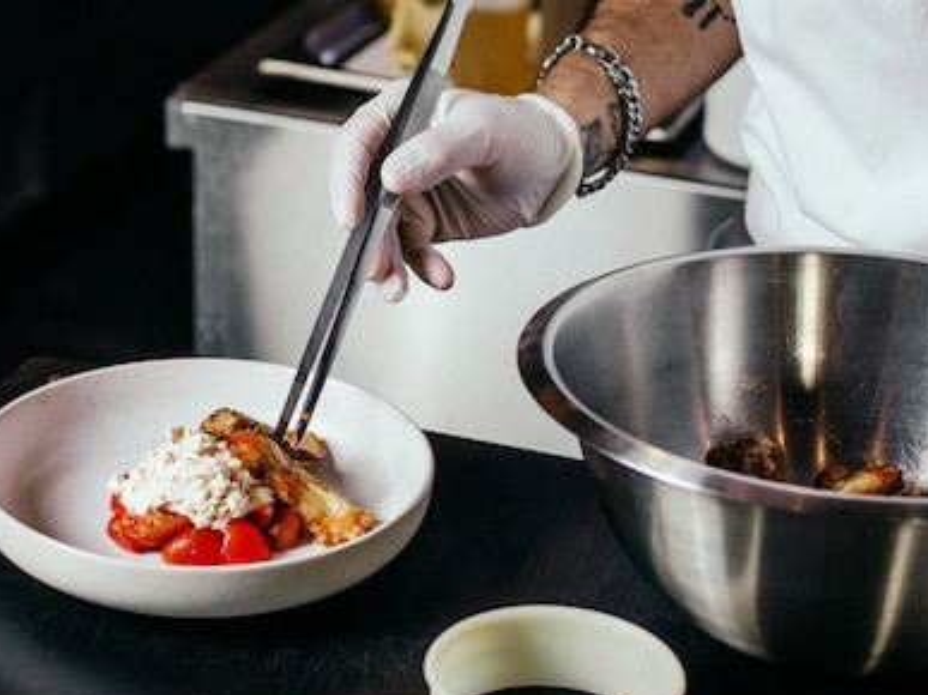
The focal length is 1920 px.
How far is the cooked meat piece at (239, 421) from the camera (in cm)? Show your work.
Edges: (205, 417), (328, 453)
Actual size ≈ 8.0 cm
Size in pixels = √((328 − 205)² + (453 − 417)²) = 128 px
Depth = focal length × actual size / size in pixels = 1920 × 8.0 / 128 = 120.0 cm
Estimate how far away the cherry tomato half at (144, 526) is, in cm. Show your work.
Edges: (109, 501), (192, 526)
Actual size ≈ 5.1 cm
Size in pixels = √((192 − 109)² + (526 − 501)²) = 87 px
Depth = focal length × actual size / size in pixels = 1920 × 5.1 / 87 = 112.6 cm
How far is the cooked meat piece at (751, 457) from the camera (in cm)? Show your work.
Edges: (708, 450), (786, 467)
Actual size ≈ 4.8 cm
Size in pixels = √((786 − 708)² + (467 − 450)²) = 80 px
Depth = focal length × actual size / size in pixels = 1920 × 4.8 / 80 = 115.2 cm
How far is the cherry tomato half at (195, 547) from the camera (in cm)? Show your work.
Edges: (160, 552), (221, 551)
Actual size ≈ 3.5 cm
Size in pixels = √((221 − 160)² + (552 − 551)²) = 61 px
Depth = focal length × actual size / size in pixels = 1920 × 3.5 / 61 = 110.2 cm
